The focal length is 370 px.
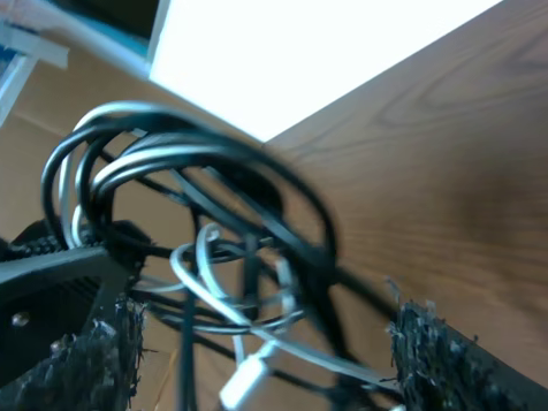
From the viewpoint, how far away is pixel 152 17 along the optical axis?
0.816 meters

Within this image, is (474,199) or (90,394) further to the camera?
(474,199)

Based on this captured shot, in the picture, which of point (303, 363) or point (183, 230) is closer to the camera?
point (303, 363)

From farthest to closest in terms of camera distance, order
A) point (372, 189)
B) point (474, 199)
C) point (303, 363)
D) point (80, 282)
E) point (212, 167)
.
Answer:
1. point (372, 189)
2. point (303, 363)
3. point (474, 199)
4. point (80, 282)
5. point (212, 167)

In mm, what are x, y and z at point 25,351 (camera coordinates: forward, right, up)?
(164, -113, -67)

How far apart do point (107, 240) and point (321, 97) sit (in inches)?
26.17

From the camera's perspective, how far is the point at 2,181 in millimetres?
798

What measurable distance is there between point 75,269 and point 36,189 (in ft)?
2.691

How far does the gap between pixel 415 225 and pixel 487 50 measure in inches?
8.42

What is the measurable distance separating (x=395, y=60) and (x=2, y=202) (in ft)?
2.766

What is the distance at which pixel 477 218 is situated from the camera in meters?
0.338

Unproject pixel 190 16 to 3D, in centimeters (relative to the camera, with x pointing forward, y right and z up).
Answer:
(67.0, -15.2, 34.4)

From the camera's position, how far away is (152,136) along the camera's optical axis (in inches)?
4.62

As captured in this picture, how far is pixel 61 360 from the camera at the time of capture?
7.0 cm

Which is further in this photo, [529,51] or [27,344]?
[529,51]

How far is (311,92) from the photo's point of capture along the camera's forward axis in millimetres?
742

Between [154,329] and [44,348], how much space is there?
79.4 cm

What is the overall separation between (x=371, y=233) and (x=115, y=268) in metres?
0.362

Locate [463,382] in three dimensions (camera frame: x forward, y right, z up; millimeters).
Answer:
(64, 32, -30)

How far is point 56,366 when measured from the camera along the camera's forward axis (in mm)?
68

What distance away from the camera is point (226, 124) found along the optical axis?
1.003 meters

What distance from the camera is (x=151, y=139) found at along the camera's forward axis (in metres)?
0.116

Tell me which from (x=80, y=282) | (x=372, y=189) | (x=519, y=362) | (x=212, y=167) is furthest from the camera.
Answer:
(x=372, y=189)
